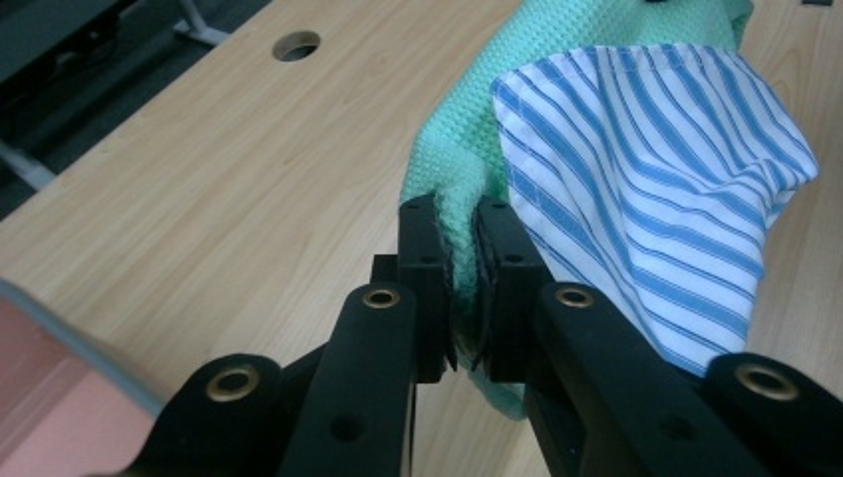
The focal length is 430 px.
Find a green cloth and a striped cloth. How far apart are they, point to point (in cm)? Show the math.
Green cloth: pixel (454, 171), depth ≈ 10.4 cm
Striped cloth: pixel (659, 159), depth ≈ 12.1 cm
Difference across the image ≈ 5.9 cm
Depth difference = 12.1 - 10.4 = 1.7 cm
Total distance = √(difference across the image² + depth difference²) = √(5.9² + 1.7²) = 6.1 cm
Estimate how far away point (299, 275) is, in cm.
28.7
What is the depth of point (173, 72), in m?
1.593
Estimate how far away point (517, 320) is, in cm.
8.0
